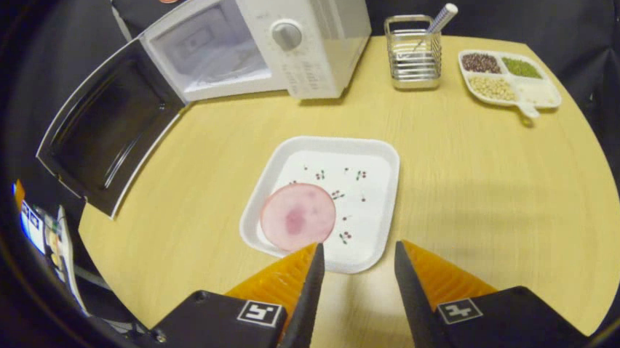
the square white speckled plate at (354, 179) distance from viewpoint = 9.1 in
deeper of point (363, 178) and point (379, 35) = point (379, 35)
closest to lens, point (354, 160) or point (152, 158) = point (354, 160)
